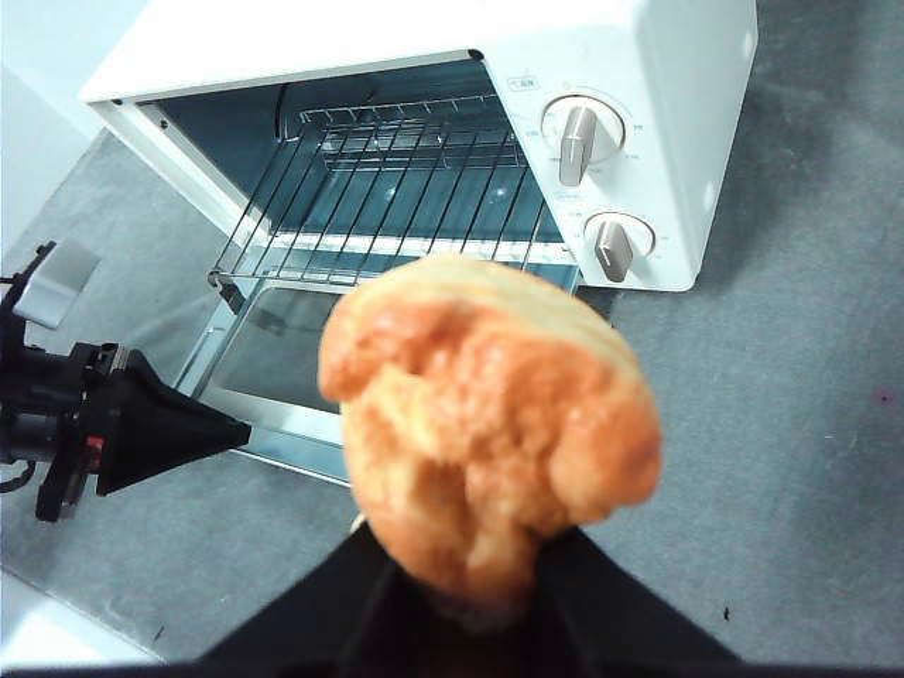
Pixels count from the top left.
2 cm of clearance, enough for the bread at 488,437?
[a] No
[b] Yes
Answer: [a]
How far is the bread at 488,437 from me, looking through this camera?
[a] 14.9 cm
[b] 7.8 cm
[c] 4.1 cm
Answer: [b]
